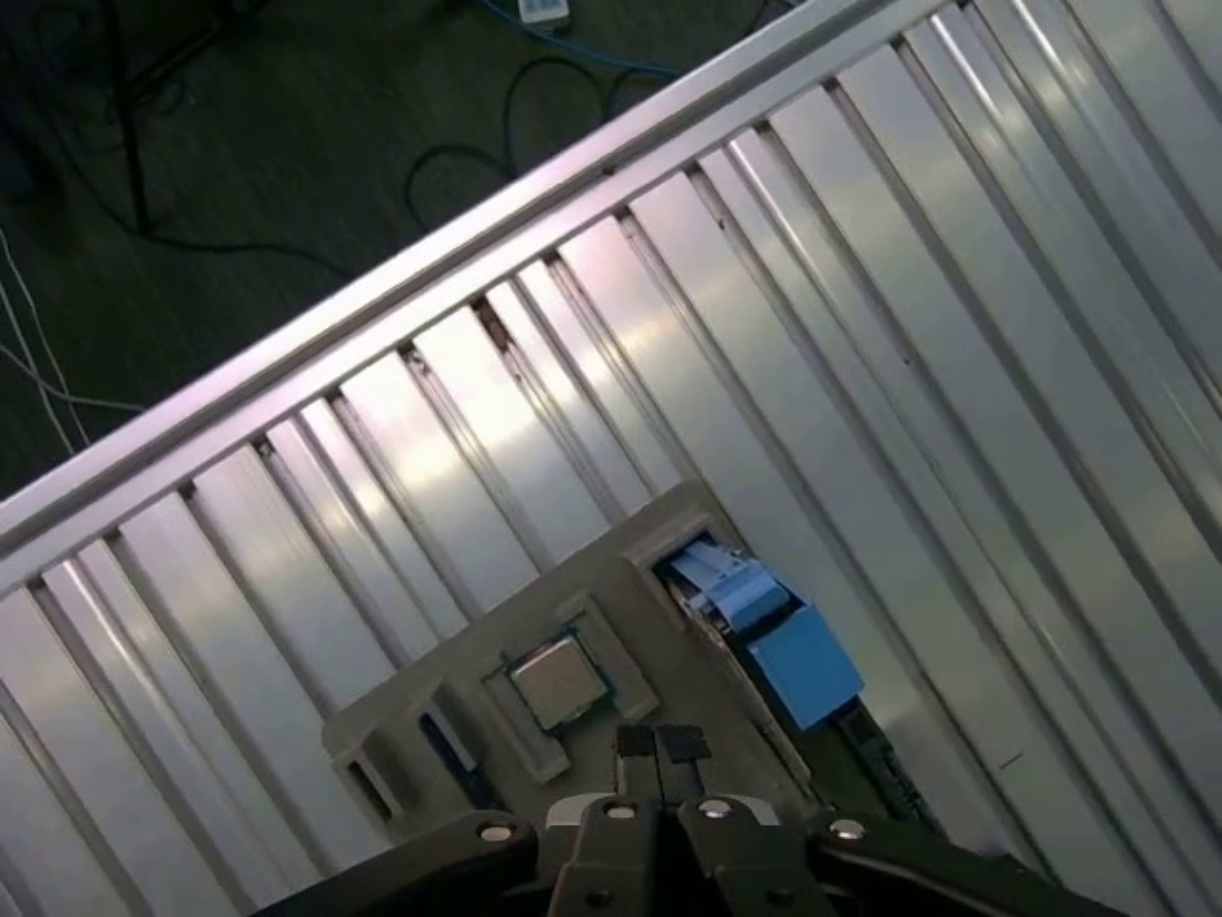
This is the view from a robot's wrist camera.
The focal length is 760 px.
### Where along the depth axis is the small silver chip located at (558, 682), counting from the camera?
Approx. 331 millimetres

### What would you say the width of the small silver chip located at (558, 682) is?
Approx. 33 millimetres

